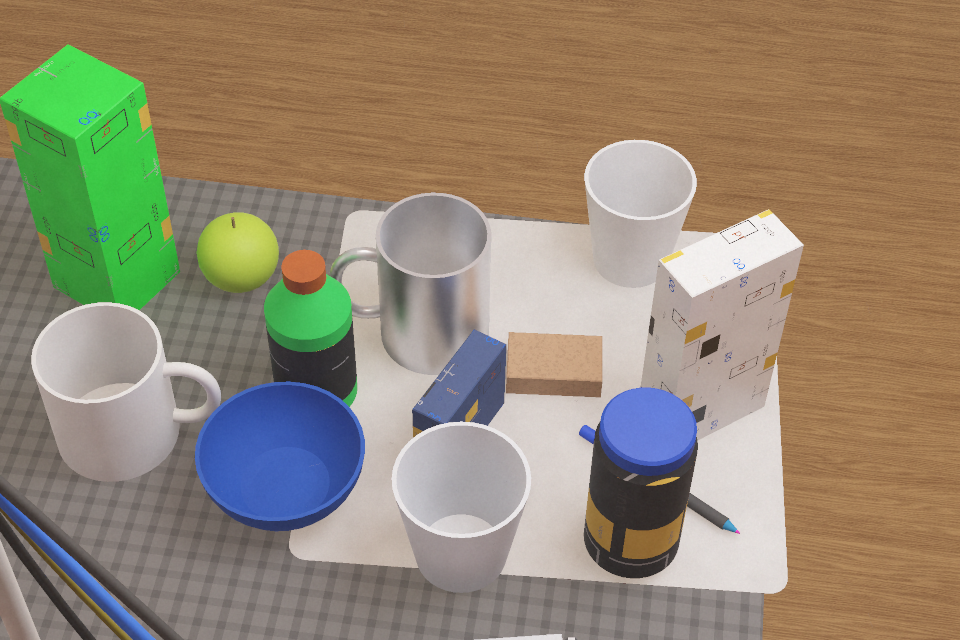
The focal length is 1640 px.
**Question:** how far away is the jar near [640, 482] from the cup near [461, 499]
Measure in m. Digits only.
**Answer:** 0.161

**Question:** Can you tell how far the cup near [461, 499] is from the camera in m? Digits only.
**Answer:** 1.151

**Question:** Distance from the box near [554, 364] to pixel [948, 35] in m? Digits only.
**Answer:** 1.565

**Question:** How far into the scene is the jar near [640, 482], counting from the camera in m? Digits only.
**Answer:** 1.040

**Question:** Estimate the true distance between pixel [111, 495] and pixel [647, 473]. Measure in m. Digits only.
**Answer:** 0.395

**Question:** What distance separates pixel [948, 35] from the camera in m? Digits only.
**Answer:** 2.557

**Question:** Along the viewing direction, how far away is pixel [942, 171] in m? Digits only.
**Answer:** 2.367

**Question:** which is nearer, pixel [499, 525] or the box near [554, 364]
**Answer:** pixel [499, 525]

